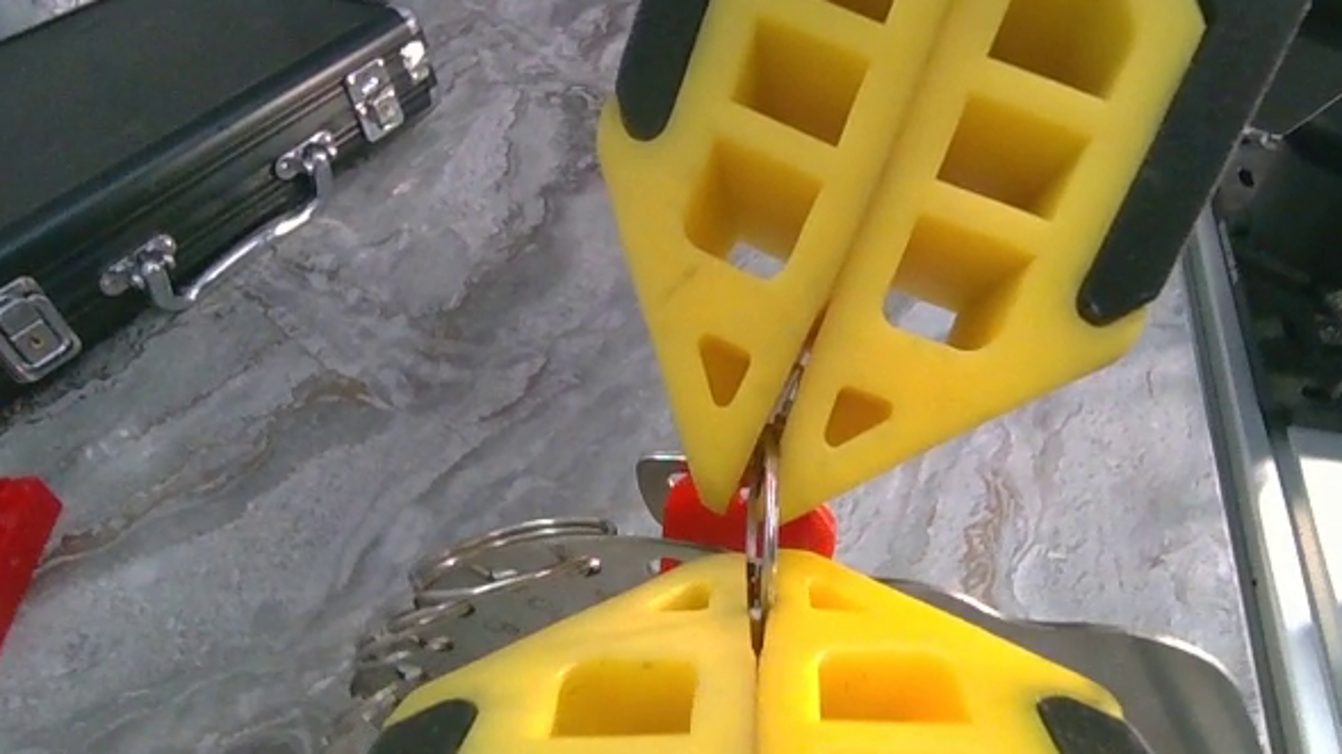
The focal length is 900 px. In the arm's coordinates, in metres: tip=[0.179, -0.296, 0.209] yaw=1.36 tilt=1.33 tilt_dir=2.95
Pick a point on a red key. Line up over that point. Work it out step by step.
Red key: at (30, 509)
Going straight down, the gripper lands at: (750, 608)
Error right in the picture ≈ -0.268 m
Error up in the picture ≈ 0.139 m
Picture right, in the arm's axes = (cos(yaw), sin(yaw)) = (cos(1.36), sin(1.36)) = (0.209, 0.978)
Picture up, in the arm's axes = (-sin(yaw), cos(yaw)) = (-0.978, 0.209)
Move = error right × picture right + error up × picture up = -0.268 × (0.209, 0.978) + 0.139 × (-0.978, 0.209) = (-0.192, -0.233) m
New position = tip + move = (0.179, -0.296) + (-0.192, -0.233) = (-0.013, -0.529) m
Distance to move = √((-0.192)² + (-0.233)²) = 0.302 m
Lined up before the move (within 0.02 m)? 0.302 ≥ 0.02, so no
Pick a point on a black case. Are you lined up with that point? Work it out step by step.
Black case: at (183, 117)
Going straight down, the gripper lands at: (750, 608)
Error right in the picture ≈ -0.272 m
Error up in the picture ≈ 0.314 m
Picture right, in the arm's axes = (cos(yaw), sin(yaw)) = (cos(1.36), sin(1.36)) = (0.209, 0.978)
Picture up, in the arm's axes = (-sin(yaw), cos(yaw)) = (-0.978, 0.209)
Move = error right × picture right + error up × picture up = -0.272 × (0.209, 0.978) + 0.314 × (-0.978, 0.209) = (-0.364, -0.200) m
New position = tip + move = (0.179, -0.296) + (-0.364, -0.200) = (-0.185, -0.496) m
Distance to move = √((-0.364)² + (-0.200)²) = 0.415 m
Lined up (within 0.02 m)? 0.415 ≥ 0.02, so no
